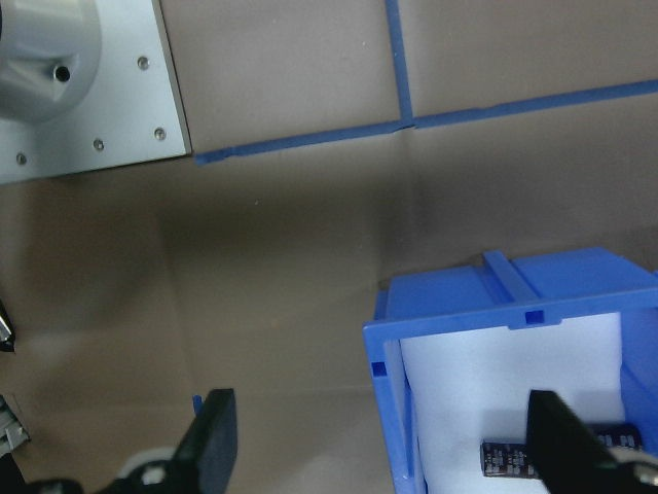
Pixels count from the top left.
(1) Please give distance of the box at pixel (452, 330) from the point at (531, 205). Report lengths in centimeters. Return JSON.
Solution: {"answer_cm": 16.4}
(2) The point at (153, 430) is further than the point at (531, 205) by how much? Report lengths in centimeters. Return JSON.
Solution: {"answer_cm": 10.2}
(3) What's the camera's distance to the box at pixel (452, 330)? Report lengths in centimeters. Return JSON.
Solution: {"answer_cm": 28.3}
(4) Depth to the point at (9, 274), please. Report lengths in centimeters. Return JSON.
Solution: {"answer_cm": 47.6}
